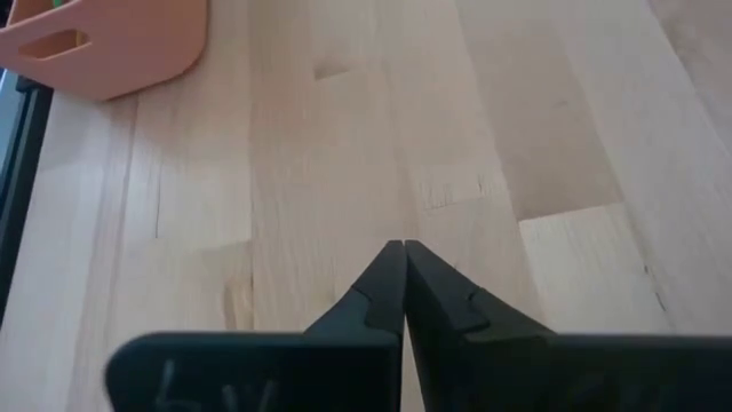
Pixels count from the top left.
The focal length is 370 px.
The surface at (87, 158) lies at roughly 26.9 centimeters from the camera.
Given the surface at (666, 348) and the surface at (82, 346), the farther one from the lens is the surface at (82, 346).
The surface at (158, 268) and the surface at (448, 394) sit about 20.4 centimeters from each other.
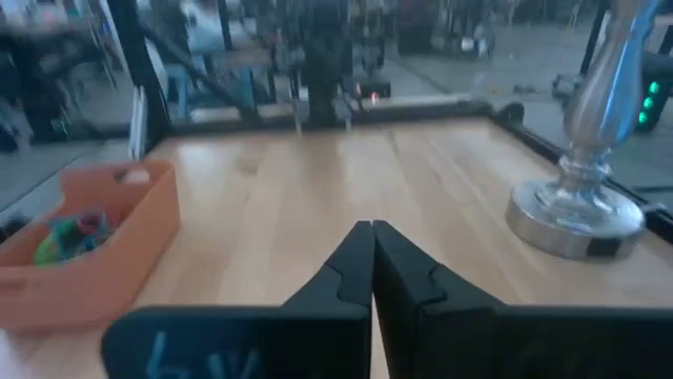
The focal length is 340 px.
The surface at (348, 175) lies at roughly 54.9 centimeters from the camera.
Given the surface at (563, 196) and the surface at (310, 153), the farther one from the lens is the surface at (310, 153).
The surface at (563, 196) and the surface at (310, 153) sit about 40.3 centimeters from each other.
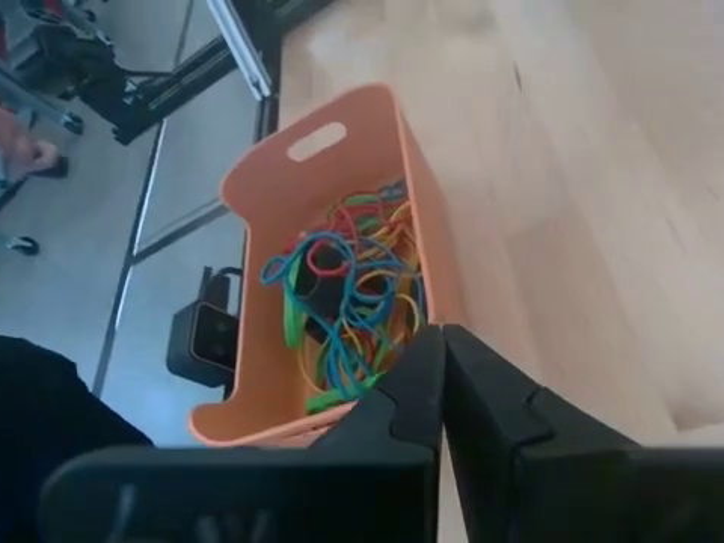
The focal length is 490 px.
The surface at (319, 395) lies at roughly 28.6 centimeters from the camera.
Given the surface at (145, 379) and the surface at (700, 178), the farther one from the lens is the surface at (145, 379).
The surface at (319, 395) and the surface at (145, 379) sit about 184.0 centimeters from each other.
